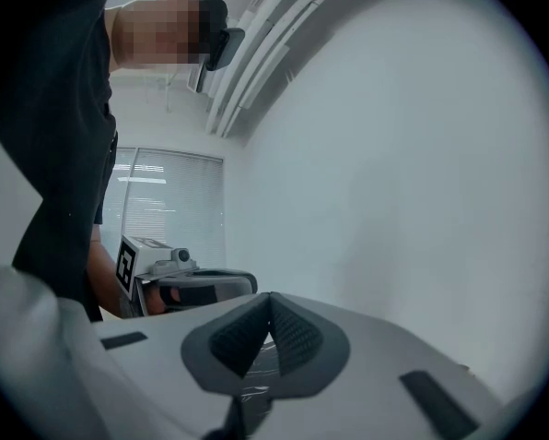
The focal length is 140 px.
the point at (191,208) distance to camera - 137.7 centimeters
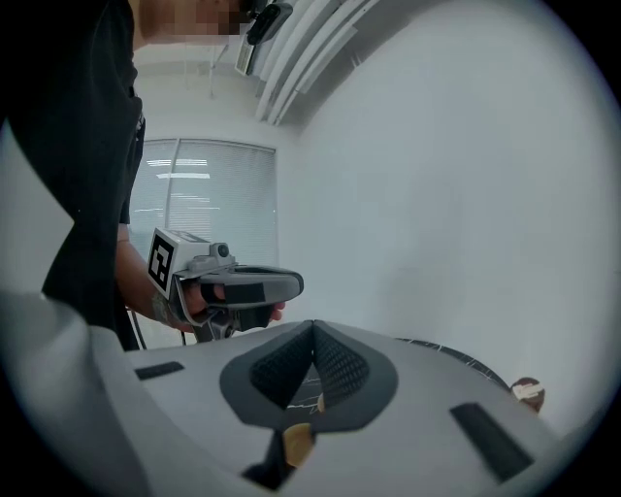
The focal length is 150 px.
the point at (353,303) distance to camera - 92.0 centimeters
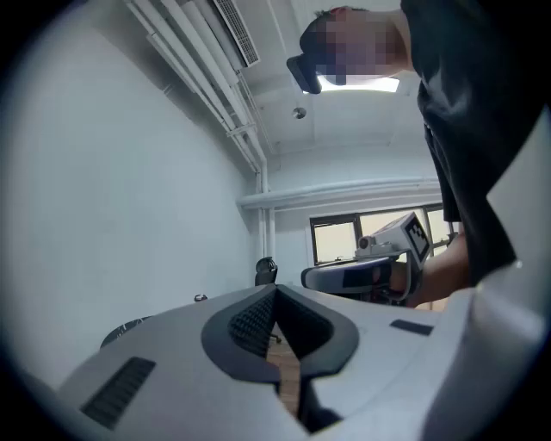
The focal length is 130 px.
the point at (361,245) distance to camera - 18.3 centimeters
